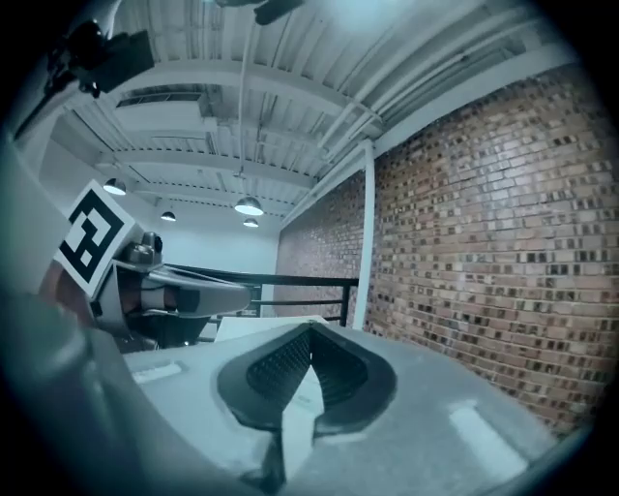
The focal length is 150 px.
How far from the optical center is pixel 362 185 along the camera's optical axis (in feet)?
5.510

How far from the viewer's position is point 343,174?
2.065 meters

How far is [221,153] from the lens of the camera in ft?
7.427

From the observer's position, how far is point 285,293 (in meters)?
4.207

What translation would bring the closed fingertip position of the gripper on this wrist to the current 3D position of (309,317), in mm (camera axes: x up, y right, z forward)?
(-376, -12, 767)

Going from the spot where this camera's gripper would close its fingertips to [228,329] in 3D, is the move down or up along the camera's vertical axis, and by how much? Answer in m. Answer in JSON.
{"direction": "down", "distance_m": 0.334}

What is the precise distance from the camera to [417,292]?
3.066 feet

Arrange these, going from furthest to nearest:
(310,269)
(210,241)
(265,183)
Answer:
(210,241) > (265,183) > (310,269)

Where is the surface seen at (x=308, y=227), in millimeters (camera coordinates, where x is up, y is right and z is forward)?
(483, -89, 3215)

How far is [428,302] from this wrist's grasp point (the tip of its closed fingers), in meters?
1.148

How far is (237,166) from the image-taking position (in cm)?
241.0

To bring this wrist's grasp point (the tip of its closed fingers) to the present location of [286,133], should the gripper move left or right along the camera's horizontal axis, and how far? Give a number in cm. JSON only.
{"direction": "left", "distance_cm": 34.1}

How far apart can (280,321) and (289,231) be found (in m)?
4.129

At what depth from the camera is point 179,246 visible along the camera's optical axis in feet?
14.072

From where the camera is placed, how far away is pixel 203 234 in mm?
4686

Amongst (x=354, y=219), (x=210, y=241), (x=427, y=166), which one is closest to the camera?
(x=427, y=166)

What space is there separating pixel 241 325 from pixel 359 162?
6.988ft

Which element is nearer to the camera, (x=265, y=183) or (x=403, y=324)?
(x=403, y=324)

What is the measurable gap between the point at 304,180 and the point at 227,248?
12.951ft

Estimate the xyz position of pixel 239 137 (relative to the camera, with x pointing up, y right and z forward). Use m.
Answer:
(1.413, -0.918, 1.476)

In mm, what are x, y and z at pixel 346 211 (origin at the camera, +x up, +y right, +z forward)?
(507, 470, 1928)

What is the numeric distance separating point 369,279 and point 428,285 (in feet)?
1.970

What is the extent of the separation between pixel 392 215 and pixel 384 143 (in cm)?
87.3

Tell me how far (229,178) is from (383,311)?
413.7 centimetres

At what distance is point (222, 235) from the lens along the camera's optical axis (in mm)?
4988

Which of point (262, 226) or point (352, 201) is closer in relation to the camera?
point (352, 201)

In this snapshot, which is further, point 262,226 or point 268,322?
point 262,226
